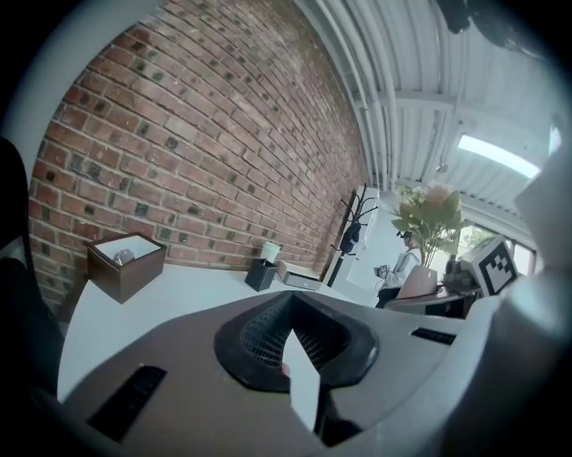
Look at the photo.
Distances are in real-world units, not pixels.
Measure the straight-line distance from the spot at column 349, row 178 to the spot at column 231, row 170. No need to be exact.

Around 137cm, point to point.

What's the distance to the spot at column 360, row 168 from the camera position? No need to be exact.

The spot at column 360, row 168 sits about 166cm away.

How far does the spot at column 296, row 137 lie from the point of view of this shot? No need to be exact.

I'd say 69cm.

